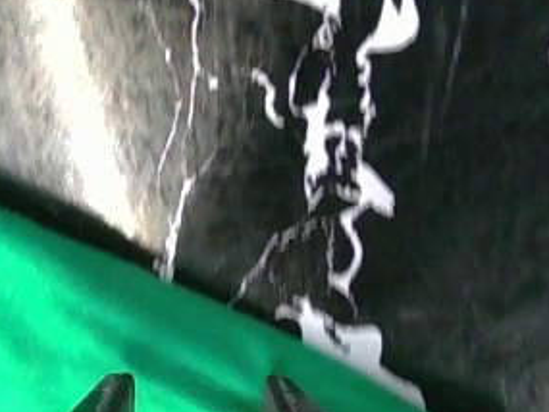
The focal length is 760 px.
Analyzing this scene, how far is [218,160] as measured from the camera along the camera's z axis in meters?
0.131

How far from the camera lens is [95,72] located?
0.410 ft

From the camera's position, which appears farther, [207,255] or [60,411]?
[60,411]

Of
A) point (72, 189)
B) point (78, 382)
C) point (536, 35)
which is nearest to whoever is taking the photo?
point (536, 35)

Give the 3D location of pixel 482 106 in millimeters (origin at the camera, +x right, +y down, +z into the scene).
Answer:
(31, -15, 121)

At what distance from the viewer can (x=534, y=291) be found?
0.446 feet

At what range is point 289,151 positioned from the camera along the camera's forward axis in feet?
0.420

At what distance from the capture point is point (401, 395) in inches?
5.95

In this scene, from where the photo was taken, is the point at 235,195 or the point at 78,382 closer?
the point at 235,195

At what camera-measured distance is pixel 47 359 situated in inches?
6.09

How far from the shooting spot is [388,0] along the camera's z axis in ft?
0.377

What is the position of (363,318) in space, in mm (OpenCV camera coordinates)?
(17, 21, 143)

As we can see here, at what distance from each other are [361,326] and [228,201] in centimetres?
3.6

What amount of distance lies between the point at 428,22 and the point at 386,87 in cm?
1.1

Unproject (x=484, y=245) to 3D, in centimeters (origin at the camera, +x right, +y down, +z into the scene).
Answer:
(3.6, 0.7, 13.3)

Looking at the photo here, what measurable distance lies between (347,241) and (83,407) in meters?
0.054

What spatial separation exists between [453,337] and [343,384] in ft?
0.075

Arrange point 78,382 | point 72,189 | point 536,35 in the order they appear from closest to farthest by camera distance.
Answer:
point 536,35, point 72,189, point 78,382

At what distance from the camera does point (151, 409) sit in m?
0.159

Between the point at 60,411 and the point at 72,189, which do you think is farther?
the point at 60,411

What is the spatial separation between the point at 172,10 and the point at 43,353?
0.254 feet

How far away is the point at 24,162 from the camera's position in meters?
0.135

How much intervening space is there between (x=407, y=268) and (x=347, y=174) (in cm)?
2.1
